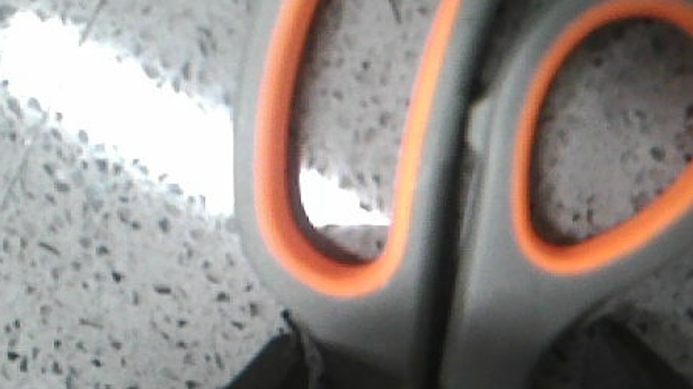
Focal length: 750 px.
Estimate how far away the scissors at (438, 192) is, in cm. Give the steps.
True size ≈ 6.6 cm
Edges: (248, 45), (589, 309)
Size in pixels = √((589 − 248)² + (309 − 45)²) = 431 px
Depth = focal length × true size / size in pixels = 750 × 6.6 / 431 = 11.5 cm
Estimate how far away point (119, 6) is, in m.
0.12
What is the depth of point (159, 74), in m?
0.12
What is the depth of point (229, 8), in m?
0.12
